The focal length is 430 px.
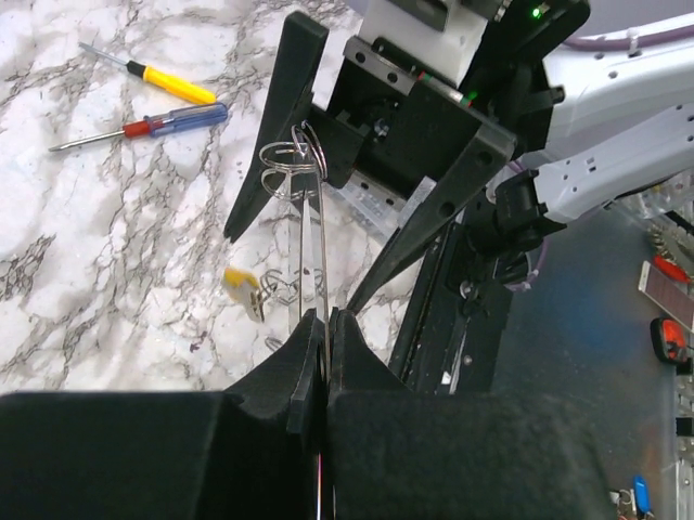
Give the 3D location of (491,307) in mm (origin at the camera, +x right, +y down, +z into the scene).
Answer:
(204, 61, 613)

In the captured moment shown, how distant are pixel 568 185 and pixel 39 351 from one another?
555 millimetres

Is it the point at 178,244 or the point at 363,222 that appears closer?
the point at 178,244

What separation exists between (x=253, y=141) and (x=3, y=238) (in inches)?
10.97

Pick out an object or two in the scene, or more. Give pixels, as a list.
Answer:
- keyring [316, 244]

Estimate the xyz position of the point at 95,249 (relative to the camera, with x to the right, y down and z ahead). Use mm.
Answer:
(-253, -15, 418)

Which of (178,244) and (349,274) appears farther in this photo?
(349,274)

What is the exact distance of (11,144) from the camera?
0.415 metres

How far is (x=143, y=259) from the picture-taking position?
0.434m

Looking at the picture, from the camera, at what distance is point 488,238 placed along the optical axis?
0.590 m

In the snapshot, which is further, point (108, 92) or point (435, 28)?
point (108, 92)

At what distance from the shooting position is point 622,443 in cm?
64.4

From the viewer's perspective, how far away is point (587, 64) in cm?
30.4

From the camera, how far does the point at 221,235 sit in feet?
1.569

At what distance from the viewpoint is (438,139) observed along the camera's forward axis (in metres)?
0.229

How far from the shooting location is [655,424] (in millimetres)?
688

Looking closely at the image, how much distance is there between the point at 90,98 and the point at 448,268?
48.4 cm

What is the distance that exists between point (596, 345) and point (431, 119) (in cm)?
62.4
